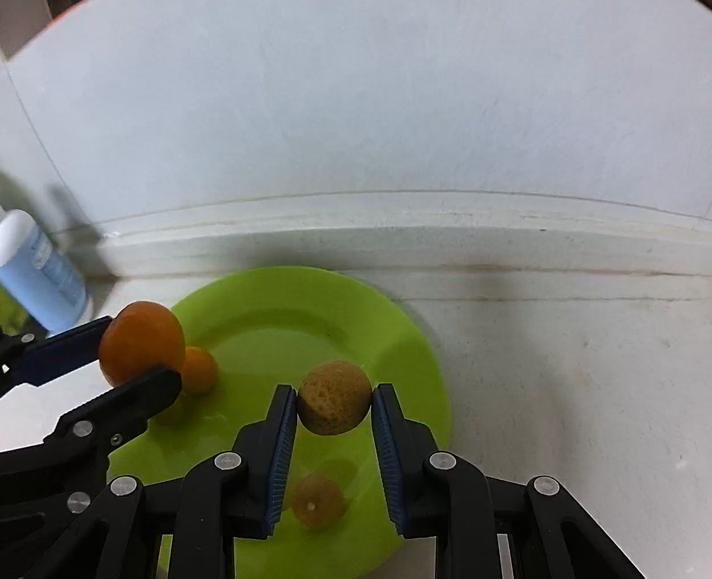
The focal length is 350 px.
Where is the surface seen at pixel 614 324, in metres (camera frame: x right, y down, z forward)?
(0.202, 0.026, 0.219)

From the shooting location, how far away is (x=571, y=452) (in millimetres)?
169

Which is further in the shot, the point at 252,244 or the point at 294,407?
the point at 252,244

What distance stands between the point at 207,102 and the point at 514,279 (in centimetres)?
24.9

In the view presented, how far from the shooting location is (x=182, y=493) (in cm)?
6.1

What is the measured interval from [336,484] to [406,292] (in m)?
0.142

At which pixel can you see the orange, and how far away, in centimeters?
[142, 342], 12.1 centimeters

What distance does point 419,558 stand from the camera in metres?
0.144

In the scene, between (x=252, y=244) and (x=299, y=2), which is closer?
(x=299, y=2)

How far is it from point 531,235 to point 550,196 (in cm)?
3.3

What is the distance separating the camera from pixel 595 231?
8.77 inches

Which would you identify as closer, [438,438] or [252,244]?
[438,438]

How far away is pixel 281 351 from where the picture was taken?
22.6 centimetres

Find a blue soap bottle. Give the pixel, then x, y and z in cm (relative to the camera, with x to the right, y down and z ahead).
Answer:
[35,267], at (-25.3, -2.0, 19.3)

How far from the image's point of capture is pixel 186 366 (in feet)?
0.635

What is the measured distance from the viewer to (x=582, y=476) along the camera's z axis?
157mm

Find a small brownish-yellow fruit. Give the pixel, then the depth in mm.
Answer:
(335, 396), 112 mm

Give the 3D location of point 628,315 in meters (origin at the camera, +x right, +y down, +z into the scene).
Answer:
(0.222, 0.019, 0.223)

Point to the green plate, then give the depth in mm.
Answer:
(272,324), 237 mm

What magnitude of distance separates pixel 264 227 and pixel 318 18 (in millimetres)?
151

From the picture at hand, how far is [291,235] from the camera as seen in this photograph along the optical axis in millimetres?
249
